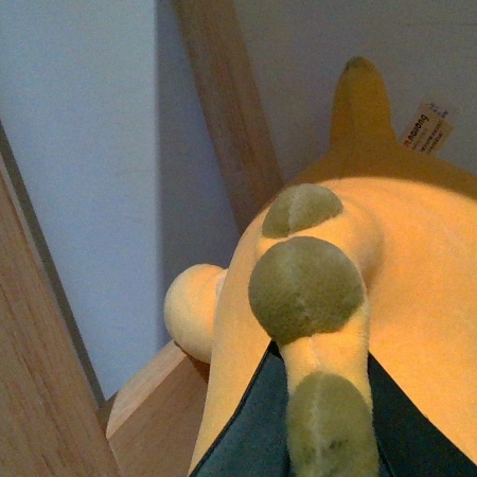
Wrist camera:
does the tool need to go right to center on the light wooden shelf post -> No.
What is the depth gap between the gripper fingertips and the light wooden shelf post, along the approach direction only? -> Approximately 21.5 centimetres.
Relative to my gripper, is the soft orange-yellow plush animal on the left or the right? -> Right.
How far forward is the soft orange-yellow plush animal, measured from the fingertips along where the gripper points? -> Approximately 1.6 centimetres.
